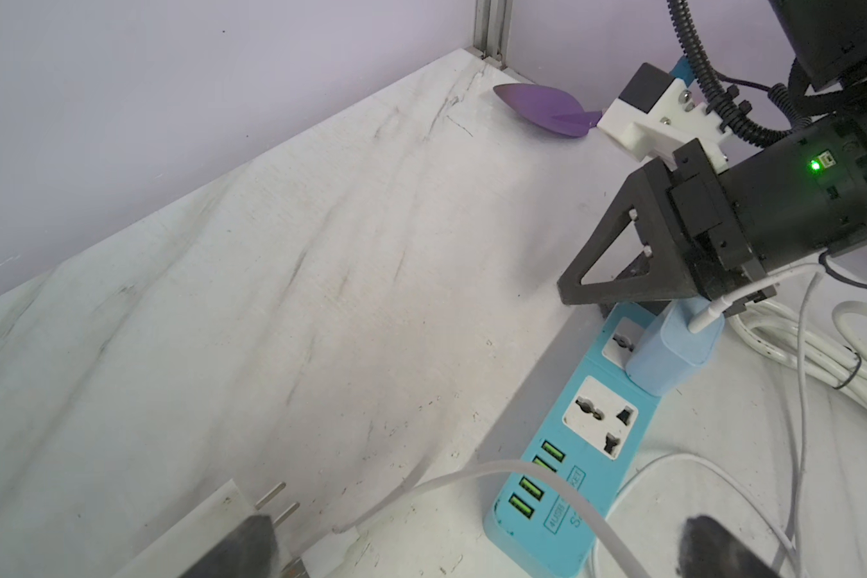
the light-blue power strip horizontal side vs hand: Right.
